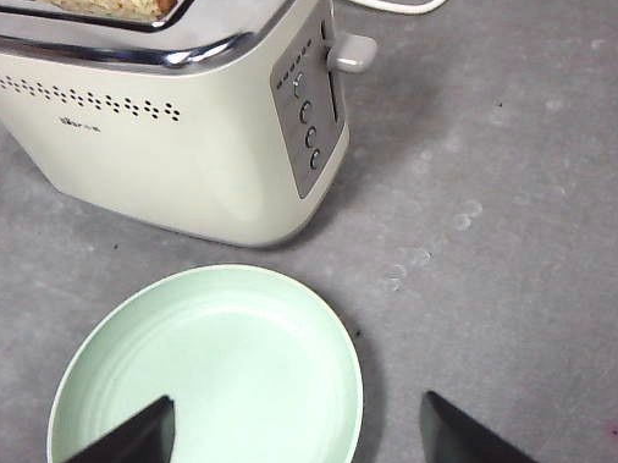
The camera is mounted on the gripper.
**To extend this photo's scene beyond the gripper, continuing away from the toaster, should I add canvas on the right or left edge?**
right

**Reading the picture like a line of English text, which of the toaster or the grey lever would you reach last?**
the grey lever

